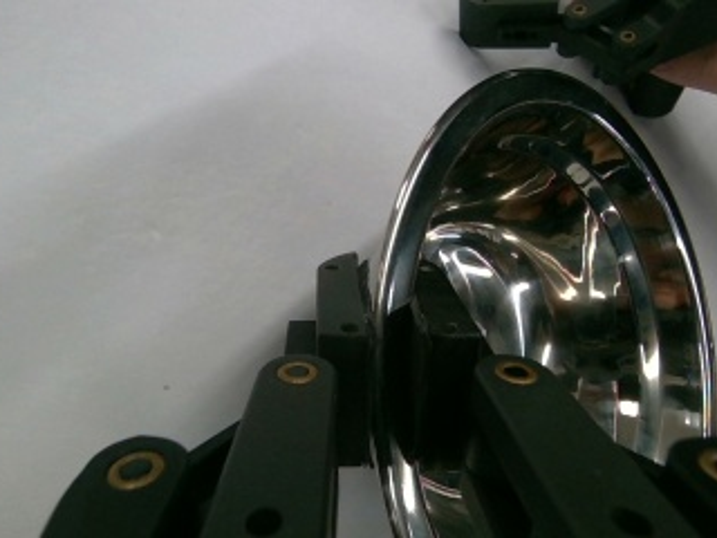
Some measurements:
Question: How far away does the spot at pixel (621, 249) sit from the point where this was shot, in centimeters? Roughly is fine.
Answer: 18 cm

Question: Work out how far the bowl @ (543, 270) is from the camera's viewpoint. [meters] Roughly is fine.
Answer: 0.18 m

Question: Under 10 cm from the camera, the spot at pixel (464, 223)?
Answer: no

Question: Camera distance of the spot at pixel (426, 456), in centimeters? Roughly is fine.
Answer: 8 cm

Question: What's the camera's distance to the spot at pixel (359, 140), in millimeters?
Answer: 180 mm

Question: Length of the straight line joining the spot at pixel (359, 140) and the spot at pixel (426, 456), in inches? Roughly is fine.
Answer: 5 in

